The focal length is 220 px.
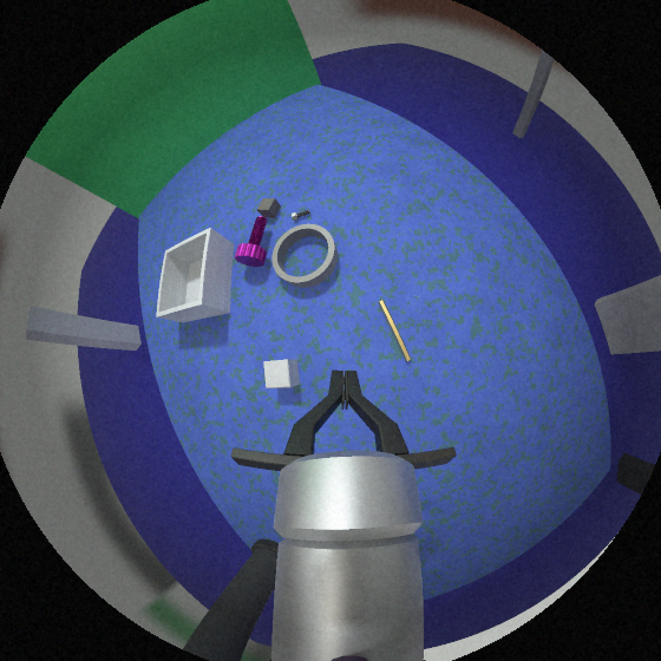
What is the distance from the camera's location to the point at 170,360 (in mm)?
359

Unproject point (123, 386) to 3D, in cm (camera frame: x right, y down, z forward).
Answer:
(-213.0, 57.7, 148.0)

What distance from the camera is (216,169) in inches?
16.12

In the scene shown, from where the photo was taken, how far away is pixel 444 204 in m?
0.27

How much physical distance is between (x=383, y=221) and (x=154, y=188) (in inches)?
30.31

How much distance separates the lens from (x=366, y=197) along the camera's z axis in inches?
11.89

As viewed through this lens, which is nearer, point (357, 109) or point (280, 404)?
point (280, 404)

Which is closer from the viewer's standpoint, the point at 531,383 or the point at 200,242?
the point at 531,383

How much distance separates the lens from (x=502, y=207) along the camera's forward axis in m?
0.25

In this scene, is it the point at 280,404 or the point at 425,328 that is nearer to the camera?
the point at 425,328

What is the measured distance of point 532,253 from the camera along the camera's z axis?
22.9cm

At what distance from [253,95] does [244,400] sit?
84.2 centimetres

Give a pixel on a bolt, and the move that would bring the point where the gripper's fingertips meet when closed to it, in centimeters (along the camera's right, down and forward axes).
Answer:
(253,252), offset (-12.0, -14.4, 13.6)

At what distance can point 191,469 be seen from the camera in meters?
1.17

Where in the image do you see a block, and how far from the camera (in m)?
(281,373), 0.262 m

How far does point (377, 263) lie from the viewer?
0.29m

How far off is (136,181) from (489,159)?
2.00 meters

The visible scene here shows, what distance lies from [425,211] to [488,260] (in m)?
0.12

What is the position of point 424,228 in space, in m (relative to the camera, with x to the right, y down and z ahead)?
(0.137, -0.149, 0.276)

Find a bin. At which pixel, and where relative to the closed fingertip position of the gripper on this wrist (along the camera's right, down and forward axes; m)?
(188,277), offset (-0.294, -0.136, 0.215)
